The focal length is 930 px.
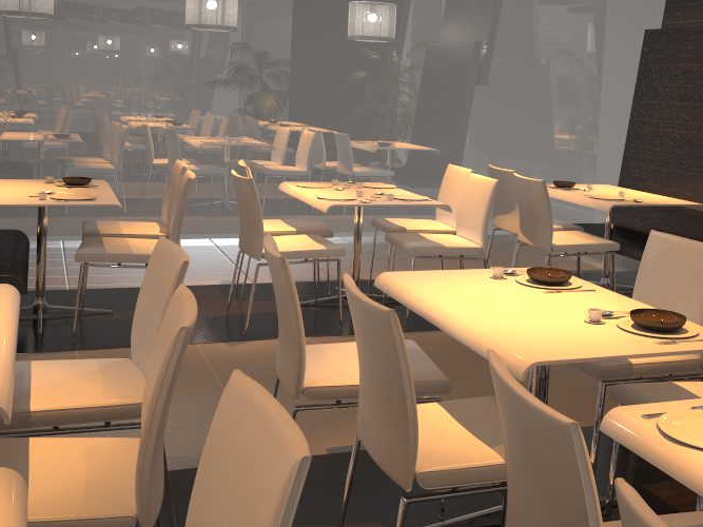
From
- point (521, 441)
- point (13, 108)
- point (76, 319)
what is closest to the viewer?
point (521, 441)

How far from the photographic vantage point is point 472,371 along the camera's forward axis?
15.7 ft

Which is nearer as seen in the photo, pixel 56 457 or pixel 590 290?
pixel 56 457

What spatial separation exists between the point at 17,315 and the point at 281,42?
547cm

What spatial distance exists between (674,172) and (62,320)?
432cm

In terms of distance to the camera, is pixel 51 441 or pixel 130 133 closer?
pixel 51 441

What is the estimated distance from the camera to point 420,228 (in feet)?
20.6

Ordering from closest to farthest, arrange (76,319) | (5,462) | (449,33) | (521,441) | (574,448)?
(574,448)
(521,441)
(5,462)
(76,319)
(449,33)

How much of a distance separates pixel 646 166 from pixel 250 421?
19.7 ft

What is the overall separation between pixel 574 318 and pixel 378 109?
5.63 meters

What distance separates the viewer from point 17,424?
273 centimetres

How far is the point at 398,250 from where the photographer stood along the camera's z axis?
8.11 metres

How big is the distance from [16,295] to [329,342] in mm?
2412

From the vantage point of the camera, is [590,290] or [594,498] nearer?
[594,498]

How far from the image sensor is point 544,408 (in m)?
1.67

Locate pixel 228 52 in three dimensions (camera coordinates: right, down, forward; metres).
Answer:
(-1.04, -1.78, 7.79)

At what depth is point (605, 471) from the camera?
361 centimetres

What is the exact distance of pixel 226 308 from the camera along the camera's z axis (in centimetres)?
589

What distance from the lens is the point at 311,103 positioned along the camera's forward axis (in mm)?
8100

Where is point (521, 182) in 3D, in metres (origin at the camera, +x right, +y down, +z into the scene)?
(1.12, -0.53, 6.07)

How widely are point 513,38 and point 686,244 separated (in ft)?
17.5

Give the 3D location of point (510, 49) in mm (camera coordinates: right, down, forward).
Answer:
(1505, -2022, 8591)

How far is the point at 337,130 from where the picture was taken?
8.22m
